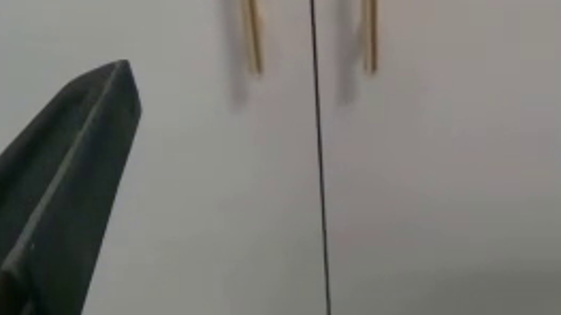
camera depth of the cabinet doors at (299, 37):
46.8 centimetres.
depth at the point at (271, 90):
49.8 centimetres.
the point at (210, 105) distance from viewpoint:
50.9 centimetres.
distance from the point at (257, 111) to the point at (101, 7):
12.8 centimetres.
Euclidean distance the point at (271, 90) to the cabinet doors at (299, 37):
4.9 centimetres.
